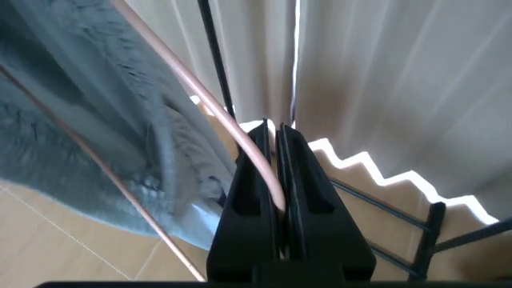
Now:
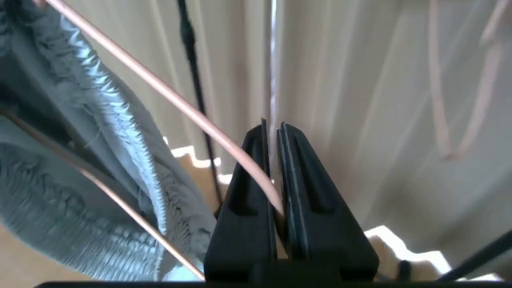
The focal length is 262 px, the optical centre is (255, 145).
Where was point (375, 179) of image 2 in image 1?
[413, 124]
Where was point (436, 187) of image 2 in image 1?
[488, 130]
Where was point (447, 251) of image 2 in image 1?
[485, 196]
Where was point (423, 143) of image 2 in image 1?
[483, 79]
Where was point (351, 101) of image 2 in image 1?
[396, 30]
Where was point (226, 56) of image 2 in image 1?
out of view
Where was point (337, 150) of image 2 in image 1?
[370, 92]
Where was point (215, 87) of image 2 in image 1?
[225, 25]
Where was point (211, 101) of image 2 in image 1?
[221, 42]
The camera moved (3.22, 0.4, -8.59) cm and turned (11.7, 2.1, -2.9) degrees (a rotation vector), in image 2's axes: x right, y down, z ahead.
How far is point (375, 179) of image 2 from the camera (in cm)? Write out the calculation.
Match in image 1: (413, 124)
Lens distortion: small
With the camera's turn undone = (413, 124) rotated by (-11.7, -2.1, 2.9) degrees = (401, 185)
Disparity in x = 401 − 375 = 26 px
Pixels from centre = 401 − 255 = 146 px
Depth = (focal length × move right − pixels from centre × move ahead) ÷ disparity = (262 × 3.22 − 146 × (-8.59)) ÷ 26 = (843.64 − (-1254.14)) ÷ 26 = 2097.78 ÷ 26 = 80.7 cm
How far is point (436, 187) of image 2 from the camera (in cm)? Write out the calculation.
Match in image 1: (488, 130)
Lens distortion: small
With the camera's turn undone = (488, 130) rotated by (-11.7, -2.1, 2.9) degrees = (473, 195)
Disparity in x = 473 − 436 = 37 px
Pixels from centre = 473 − 255 = 218 px
Depth = (focal length × move right − pixels from centre × move ahead) ÷ disparity = (262 × 3.22 − 218 × (-8.59)) ÷ 37 = (843.64 − (-1872.62)) ÷ 37 = 2716.26 ÷ 37 = 73.4 cm
